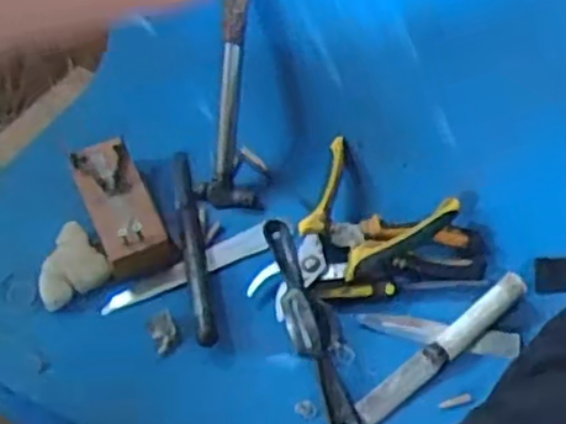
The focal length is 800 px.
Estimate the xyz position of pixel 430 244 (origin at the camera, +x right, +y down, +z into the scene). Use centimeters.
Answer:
(13.4, 3.0, 72.5)

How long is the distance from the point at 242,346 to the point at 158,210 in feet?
0.492

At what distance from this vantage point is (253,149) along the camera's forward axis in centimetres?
77.4

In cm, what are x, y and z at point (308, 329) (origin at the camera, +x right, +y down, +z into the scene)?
(2.1, 9.6, 65.8)

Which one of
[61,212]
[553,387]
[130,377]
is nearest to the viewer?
[553,387]

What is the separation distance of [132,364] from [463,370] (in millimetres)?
273

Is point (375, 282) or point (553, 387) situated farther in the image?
point (375, 282)

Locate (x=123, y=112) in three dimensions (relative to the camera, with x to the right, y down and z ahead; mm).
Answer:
(-154, -96, 787)

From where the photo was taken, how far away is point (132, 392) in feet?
2.144

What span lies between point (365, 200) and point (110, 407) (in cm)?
31.1

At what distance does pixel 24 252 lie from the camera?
73.0 centimetres

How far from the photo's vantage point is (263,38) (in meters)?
0.703

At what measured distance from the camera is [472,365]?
2.182 feet

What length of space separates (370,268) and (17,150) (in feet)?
1.197

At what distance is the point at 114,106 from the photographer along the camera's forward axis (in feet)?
2.573

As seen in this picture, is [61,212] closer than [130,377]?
No

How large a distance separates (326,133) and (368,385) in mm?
244

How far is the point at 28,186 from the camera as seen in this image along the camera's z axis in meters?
0.774

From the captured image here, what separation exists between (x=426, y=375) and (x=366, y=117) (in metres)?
0.243

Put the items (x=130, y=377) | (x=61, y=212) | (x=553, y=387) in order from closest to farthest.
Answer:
(x=553, y=387) < (x=130, y=377) < (x=61, y=212)

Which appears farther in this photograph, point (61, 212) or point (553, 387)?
point (61, 212)

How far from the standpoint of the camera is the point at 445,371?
662 millimetres

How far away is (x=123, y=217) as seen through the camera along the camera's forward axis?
71.2 cm
